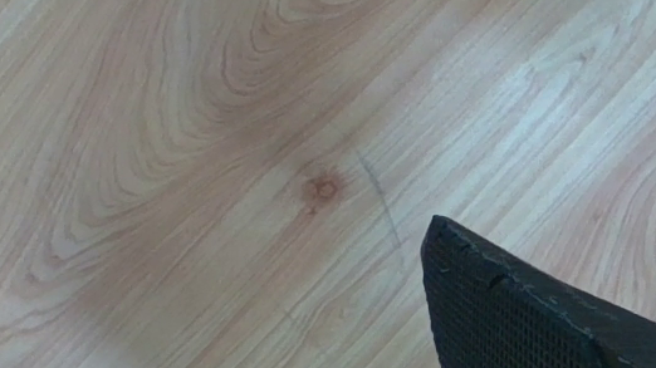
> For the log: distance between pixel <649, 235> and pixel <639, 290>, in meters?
0.019 meters
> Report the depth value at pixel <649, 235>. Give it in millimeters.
304 millimeters
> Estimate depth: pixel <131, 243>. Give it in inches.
11.2 inches
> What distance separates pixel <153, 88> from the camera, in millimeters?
283 millimeters
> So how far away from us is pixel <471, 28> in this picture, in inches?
11.6 inches
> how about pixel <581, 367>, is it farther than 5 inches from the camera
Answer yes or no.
no
